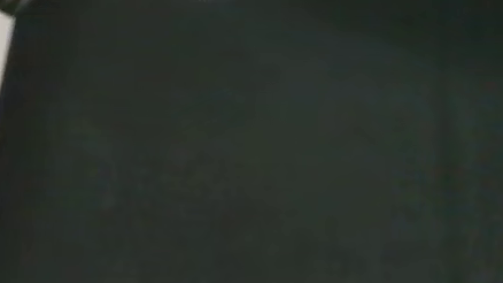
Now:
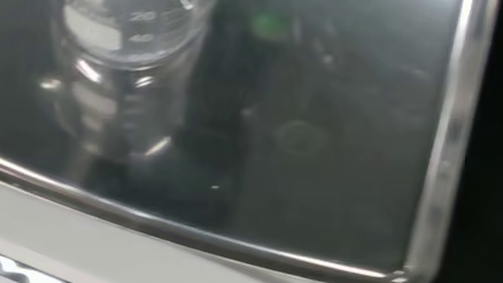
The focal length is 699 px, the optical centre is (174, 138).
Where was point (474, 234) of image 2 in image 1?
[42, 80]
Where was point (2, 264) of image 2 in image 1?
out of view
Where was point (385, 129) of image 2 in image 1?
out of view
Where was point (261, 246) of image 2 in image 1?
out of view
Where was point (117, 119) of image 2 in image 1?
out of view
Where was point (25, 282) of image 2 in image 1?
out of view
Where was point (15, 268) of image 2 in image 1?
out of view
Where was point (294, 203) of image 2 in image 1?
out of view
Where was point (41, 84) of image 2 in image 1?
out of view
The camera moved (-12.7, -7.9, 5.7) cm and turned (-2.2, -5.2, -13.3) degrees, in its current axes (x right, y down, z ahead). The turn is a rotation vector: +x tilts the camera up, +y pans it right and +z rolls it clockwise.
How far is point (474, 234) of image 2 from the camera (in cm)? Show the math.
Same point in image 1: (42, 80)
Lens distortion: small
Without the rotation = (42, 80) rotated by (2.2, 5.2, 13.3) degrees = (126, 33)
Disparity in x = 126 − 474 = -348 px
Pixels from centre = 126 − 174 = -48 px
Depth = (focal length × move right − pixels from centre × move ahead) ÷ disparity = (699 × (-12.7) − (-48) × 5.7) ÷ (-348) = (-8877.3 − (-273.6)) ÷ (-348) = -8603.7 ÷ (-348) = 24.7 cm
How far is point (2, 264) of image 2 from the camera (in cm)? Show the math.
Same point in image 1: out of view, so can't triangulate
Depth by eye ≈ 21.5 cm
